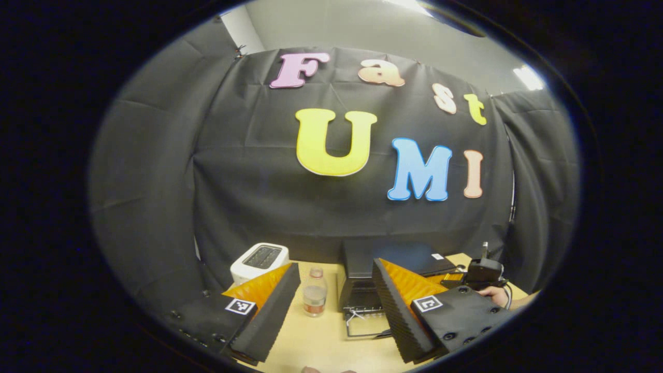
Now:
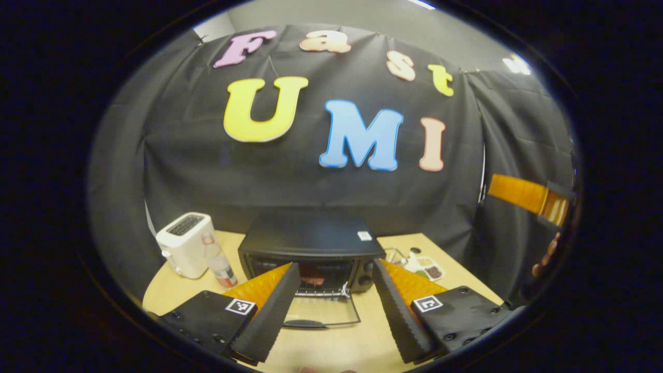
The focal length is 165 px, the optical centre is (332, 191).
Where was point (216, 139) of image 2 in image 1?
[286, 168]
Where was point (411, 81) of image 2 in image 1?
[453, 113]
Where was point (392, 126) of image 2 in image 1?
[444, 161]
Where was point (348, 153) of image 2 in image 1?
[411, 188]
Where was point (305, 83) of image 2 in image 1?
[375, 119]
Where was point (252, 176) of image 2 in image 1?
[326, 207]
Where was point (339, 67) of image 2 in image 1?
[397, 102]
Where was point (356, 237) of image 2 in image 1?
[432, 258]
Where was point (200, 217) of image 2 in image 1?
[275, 248]
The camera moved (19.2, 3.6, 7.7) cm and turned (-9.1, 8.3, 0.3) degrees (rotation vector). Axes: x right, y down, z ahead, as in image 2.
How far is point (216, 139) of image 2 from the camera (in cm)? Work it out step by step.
Match in image 1: (286, 168)
Lens distortion: too large to triangulate
Estimated depth: about 51.8 cm
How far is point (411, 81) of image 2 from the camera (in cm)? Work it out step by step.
Match in image 1: (453, 113)
Lens distortion: too large to triangulate
Estimated depth: about 59.4 cm
